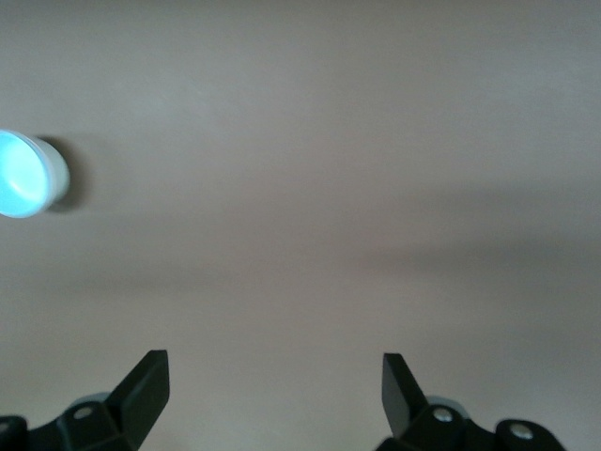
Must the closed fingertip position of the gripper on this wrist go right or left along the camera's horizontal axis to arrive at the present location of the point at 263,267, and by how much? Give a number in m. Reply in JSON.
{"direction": "left", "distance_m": 0.050}

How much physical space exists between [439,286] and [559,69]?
1.054 ft

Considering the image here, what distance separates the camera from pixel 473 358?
55.9 cm

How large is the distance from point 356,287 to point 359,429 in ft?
0.854

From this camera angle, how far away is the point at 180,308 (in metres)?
0.597

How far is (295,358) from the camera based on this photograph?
23.40 inches

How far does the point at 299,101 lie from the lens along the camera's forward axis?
49.7 cm

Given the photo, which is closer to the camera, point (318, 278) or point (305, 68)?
point (305, 68)

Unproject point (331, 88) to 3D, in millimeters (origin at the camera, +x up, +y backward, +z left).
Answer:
(186, -489, -39)

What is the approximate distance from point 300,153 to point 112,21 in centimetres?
31.8

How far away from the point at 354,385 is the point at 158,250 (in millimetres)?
386

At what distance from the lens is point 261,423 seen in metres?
0.633

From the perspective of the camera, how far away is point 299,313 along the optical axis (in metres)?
0.575

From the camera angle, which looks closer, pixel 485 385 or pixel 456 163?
pixel 456 163

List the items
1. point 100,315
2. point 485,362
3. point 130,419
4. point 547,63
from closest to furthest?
point 130,419 → point 547,63 → point 485,362 → point 100,315

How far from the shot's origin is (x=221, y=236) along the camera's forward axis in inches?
21.96

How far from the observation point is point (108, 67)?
51.5 cm

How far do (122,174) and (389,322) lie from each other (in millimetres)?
468

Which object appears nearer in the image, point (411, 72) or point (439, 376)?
point (411, 72)

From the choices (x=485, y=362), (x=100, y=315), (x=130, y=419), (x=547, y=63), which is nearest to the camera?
(x=130, y=419)

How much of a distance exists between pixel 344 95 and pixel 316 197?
14.5cm

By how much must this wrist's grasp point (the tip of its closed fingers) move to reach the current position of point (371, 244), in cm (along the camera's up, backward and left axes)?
(3.4, -37.2, -11.2)

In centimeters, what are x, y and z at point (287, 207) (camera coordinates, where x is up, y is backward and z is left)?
(2.9, -53.5, 2.2)

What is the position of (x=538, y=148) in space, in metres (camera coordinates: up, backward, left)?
(0.104, -0.479, -0.313)

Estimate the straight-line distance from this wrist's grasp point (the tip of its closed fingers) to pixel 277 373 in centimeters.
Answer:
48.0

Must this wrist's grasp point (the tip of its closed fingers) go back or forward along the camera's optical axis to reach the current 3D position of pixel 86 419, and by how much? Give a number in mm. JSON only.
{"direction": "back", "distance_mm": 63}

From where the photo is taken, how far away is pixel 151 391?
0.436 ft
